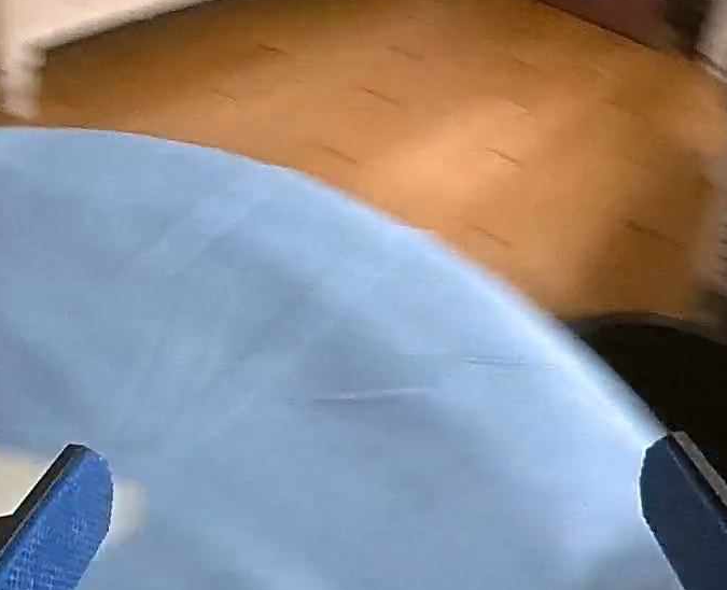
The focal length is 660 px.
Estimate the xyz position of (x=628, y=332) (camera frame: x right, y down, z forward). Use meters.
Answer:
(0.184, 0.027, 0.436)

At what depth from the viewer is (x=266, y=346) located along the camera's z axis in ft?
0.75

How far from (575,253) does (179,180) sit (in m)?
1.08

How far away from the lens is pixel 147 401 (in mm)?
205

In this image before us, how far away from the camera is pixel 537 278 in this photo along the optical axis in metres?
1.17

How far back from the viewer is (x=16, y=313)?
8.68 inches

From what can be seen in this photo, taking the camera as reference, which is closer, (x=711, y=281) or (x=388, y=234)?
(x=388, y=234)

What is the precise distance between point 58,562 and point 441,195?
1283 millimetres

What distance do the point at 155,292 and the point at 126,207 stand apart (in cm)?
5.2

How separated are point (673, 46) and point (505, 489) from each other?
2753 millimetres

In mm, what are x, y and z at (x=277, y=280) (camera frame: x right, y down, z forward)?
(-33, -5, 250)

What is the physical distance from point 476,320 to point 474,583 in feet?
0.34

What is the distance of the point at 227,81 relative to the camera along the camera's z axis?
157.3 centimetres

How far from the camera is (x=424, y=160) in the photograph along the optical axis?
1419 mm

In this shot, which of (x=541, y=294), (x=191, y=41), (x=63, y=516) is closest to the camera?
(x=63, y=516)

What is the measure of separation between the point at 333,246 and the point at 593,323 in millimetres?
237

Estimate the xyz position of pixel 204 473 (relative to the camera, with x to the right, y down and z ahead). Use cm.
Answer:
(-4.8, 5.4, 19.1)

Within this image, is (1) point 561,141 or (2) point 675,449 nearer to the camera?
(2) point 675,449

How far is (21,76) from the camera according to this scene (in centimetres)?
131.1

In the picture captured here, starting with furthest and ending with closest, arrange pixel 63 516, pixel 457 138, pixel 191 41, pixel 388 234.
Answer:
pixel 191 41 > pixel 457 138 > pixel 388 234 > pixel 63 516

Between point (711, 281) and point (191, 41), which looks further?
point (191, 41)

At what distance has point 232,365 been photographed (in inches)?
8.69

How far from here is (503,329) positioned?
0.798 feet
